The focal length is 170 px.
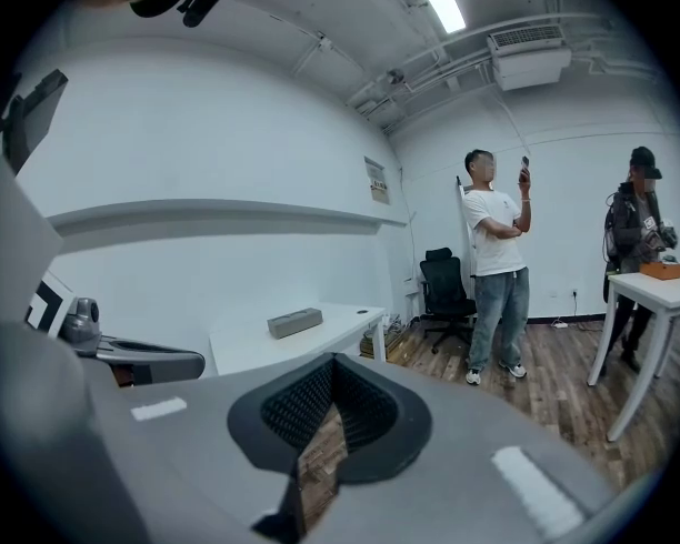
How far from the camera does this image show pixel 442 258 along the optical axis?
2.09 m

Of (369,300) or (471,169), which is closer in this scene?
(471,169)

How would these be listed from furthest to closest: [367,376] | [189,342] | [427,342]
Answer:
[427,342]
[189,342]
[367,376]

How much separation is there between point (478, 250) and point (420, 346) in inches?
49.83

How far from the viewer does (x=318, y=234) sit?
1437 mm

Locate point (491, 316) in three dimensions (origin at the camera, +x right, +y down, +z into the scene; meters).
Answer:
(1.110, 0.329, 0.957)

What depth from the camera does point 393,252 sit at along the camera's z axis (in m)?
2.14

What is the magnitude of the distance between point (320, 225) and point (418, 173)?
75.54 inches

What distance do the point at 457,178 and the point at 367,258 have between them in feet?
5.48

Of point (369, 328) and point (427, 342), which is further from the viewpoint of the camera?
point (427, 342)

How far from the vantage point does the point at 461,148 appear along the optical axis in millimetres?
1708

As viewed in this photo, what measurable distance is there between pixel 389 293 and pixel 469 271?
119.4 cm

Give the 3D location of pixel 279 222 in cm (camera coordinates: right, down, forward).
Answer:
(-45.6, -37.4, 119.4)

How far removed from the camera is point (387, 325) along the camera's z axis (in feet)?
5.23

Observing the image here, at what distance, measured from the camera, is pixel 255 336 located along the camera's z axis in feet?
2.45

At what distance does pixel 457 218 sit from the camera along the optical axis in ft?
6.47

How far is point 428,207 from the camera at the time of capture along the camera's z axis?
7.284 ft

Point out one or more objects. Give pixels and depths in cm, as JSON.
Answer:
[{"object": "grey box", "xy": [295, 323], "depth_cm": 75.0}]
